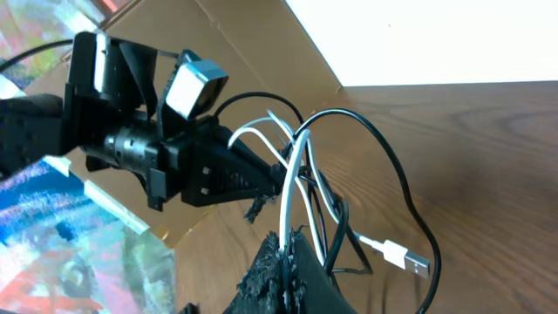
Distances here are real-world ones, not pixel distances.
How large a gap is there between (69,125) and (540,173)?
0.533 metres

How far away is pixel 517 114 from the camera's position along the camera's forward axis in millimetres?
442

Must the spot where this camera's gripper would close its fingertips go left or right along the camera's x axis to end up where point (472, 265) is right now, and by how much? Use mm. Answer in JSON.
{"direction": "right", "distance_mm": 230}

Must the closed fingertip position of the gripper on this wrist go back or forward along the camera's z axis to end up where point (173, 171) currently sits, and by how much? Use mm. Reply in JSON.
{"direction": "forward", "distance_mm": 138}

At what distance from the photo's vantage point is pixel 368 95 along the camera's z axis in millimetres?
827

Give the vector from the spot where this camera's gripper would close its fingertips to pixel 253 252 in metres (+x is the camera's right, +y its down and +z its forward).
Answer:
(-0.051, 0.179, 0.527)

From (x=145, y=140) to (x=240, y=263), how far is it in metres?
0.453

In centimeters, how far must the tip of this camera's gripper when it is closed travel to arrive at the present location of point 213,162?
15.9

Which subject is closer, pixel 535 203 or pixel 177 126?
pixel 177 126

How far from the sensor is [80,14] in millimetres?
727

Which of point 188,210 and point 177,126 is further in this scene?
point 188,210

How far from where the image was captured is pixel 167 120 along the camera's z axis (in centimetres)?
23.5

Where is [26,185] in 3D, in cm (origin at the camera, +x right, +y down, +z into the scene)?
(-68.6, 8.3, 76.9)

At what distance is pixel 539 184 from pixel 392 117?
34.1cm

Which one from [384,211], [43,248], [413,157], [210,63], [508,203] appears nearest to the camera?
[210,63]

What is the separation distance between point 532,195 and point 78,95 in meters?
0.511

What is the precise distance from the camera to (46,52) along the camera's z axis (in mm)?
720

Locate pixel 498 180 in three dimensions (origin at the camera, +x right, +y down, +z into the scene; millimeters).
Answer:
(304, 35, 383)

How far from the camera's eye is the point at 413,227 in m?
0.415

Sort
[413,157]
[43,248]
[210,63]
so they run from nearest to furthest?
1. [210,63]
2. [413,157]
3. [43,248]

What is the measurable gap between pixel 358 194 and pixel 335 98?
0.503 metres

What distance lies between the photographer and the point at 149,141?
0.245m

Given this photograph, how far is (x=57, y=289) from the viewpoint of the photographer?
2.736 ft

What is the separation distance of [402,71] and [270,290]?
0.753m

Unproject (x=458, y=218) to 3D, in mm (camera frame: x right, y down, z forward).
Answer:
(247, 86, 381)

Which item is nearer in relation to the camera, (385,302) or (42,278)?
(385,302)

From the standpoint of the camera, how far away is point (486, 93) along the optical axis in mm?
519
